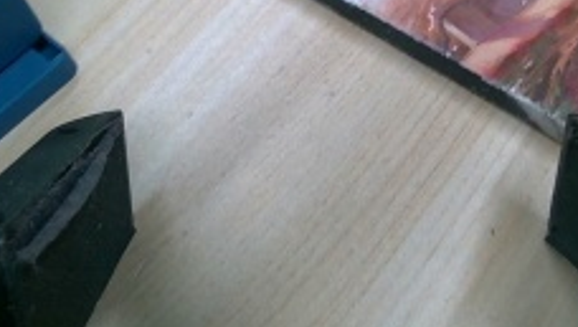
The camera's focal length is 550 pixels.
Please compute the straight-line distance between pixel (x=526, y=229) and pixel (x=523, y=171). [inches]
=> 0.5 in
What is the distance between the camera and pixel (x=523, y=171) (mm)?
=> Its depth is about 108 mm.
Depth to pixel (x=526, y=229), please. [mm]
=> Close to 103 mm.
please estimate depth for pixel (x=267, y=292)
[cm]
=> I'd estimate 9.9 cm.
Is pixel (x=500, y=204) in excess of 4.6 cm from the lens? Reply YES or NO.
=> YES.
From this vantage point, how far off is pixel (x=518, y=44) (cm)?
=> 11.9 cm from the camera.
